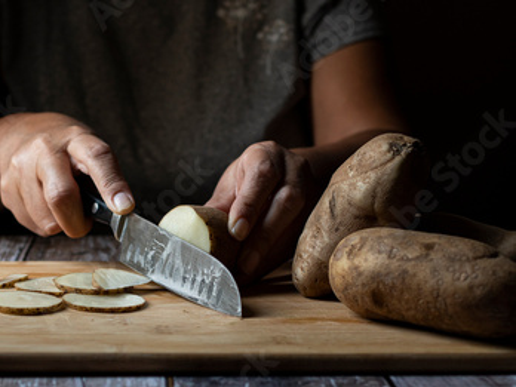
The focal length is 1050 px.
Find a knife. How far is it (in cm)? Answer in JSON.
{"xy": [168, 258], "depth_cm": 77.7}
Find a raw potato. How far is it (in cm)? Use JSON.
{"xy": [359, 203], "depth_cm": 74.8}
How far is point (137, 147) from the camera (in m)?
1.117
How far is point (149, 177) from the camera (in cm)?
110.3
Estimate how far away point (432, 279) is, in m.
0.662
